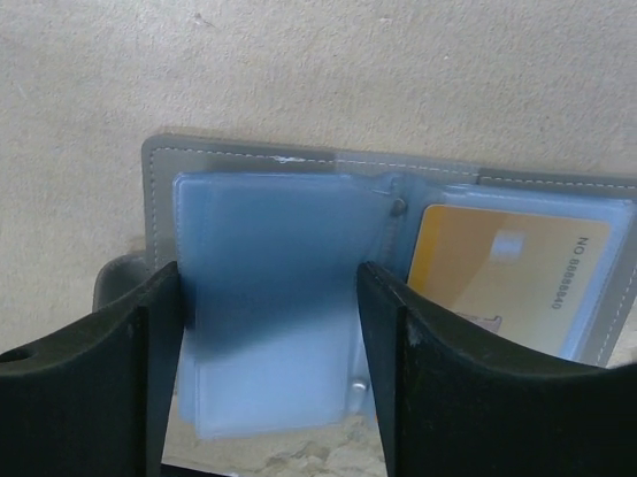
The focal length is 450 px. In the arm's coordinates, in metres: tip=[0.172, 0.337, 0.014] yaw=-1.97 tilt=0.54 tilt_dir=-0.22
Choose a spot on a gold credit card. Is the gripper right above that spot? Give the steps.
Gold credit card: pixel (513, 272)
Going straight down, the gripper lands at: (273, 272)
Offset right in the image ≈ 0.074 m
Offset up in the image ≈ 0.006 m
Image right, in the arm's axes = (cos(yaw), sin(yaw)) = (cos(-1.97), sin(-1.97)) = (-0.389, -0.921)
Image up, in the arm's axes = (-sin(yaw), cos(yaw)) = (0.921, -0.389)
Move = offset right × image right + offset up × image up = 0.074 × (-0.389, -0.921) + 0.006 × (0.921, -0.389) = (-0.023, -0.070) m
Target = tip + move = (0.172, 0.337) + (-0.023, -0.070) = (0.149, 0.267) m
Length of the move = √((-0.023)² + (-0.070)²) = 0.074 m
Lined up (within 0.02 m)? 0.074 ≥ 0.02, so no
